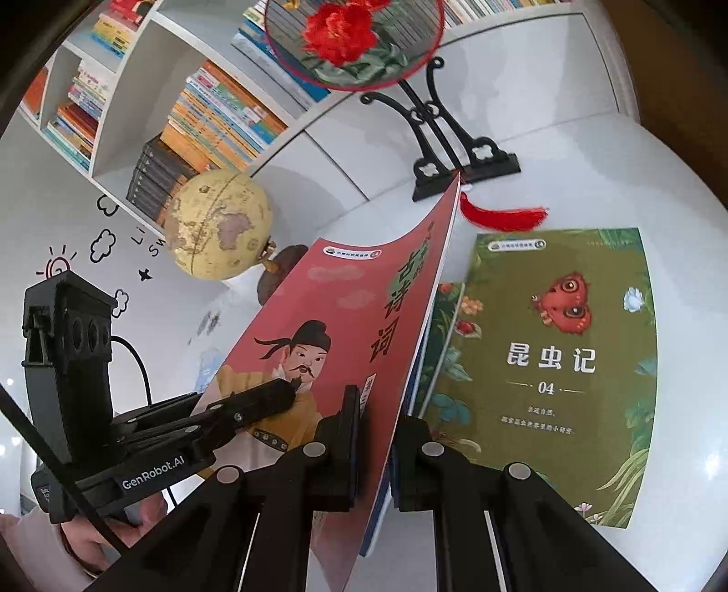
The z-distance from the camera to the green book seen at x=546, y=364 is 162 mm.
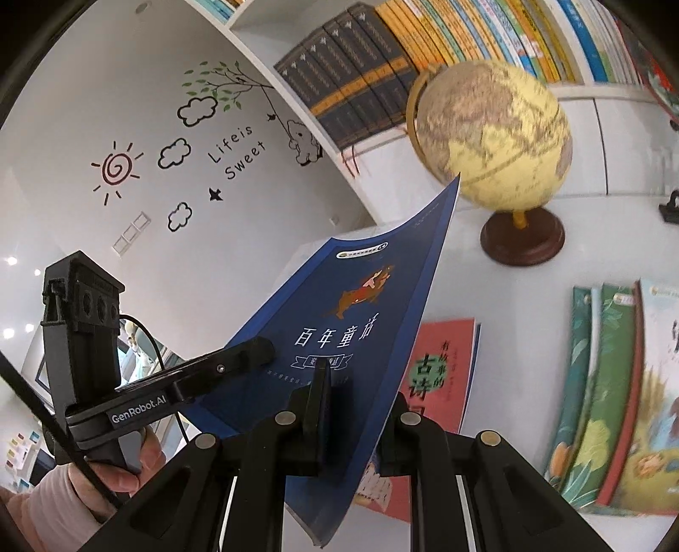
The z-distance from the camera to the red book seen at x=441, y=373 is 255 mm.
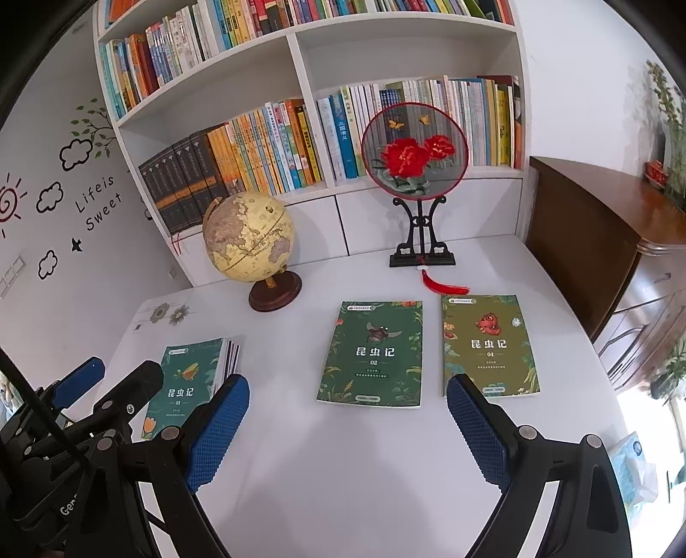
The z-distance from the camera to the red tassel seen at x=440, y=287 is 536 mm.
